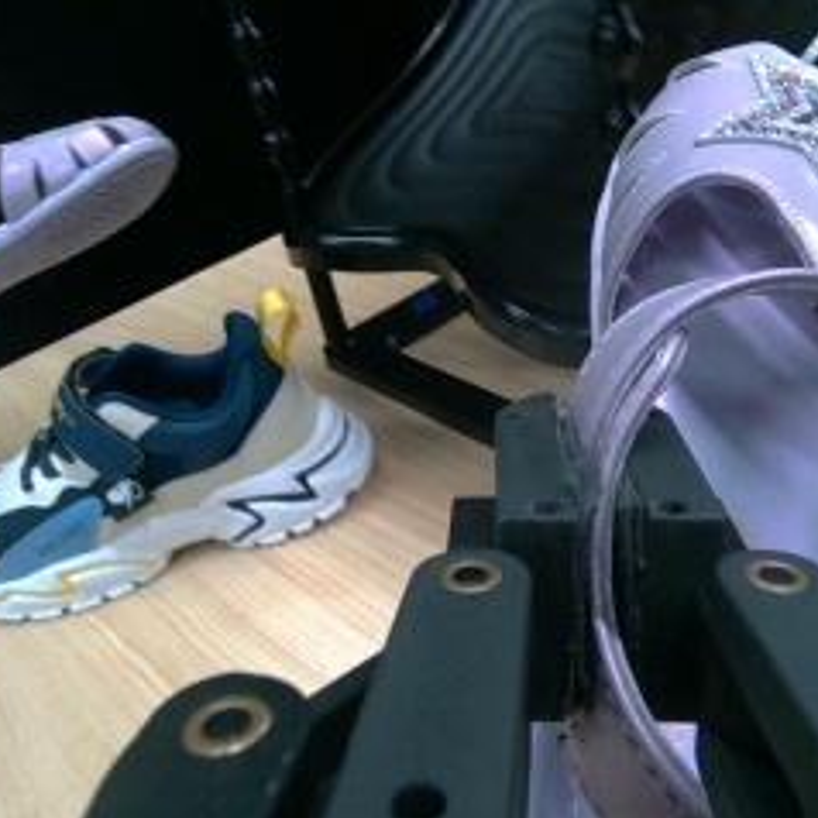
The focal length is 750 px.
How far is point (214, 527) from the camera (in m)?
0.364
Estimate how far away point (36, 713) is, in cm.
31.2
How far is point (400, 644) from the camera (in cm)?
6.2
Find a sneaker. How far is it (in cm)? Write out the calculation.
Pixel: (194, 448)
Edges: (92, 356), (164, 564)
Apparent size = √((164 - 92)² + (564 - 356)²) = 220 px
Physical size ≈ 10.8 cm
Depth = focal length · physical size / apparent size = 750 · 10.8 / 220 = 36.8 cm
